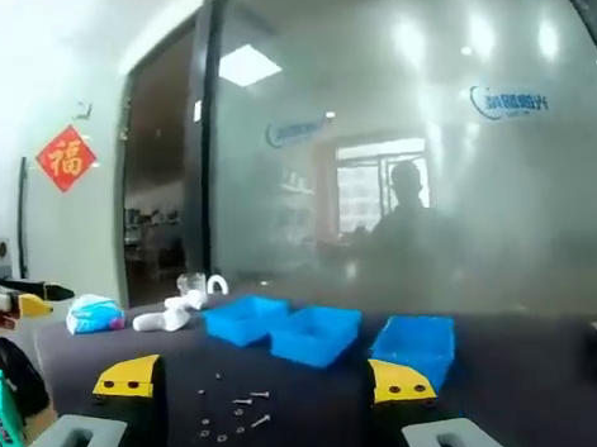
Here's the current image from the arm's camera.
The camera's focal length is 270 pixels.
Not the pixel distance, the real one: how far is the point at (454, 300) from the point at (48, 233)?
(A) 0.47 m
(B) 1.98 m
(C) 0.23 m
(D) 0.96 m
B
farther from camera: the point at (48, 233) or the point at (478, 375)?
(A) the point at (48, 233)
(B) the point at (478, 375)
A
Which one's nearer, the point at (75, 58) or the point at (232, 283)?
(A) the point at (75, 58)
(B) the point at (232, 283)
B
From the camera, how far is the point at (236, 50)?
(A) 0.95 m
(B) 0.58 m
A
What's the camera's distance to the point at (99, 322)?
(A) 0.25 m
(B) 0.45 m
B
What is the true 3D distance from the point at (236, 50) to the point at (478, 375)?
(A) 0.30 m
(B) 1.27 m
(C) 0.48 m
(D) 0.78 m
B
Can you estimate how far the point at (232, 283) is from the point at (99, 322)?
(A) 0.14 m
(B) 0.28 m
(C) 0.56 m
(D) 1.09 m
C
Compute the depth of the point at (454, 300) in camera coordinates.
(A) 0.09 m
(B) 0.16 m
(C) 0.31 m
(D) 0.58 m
D
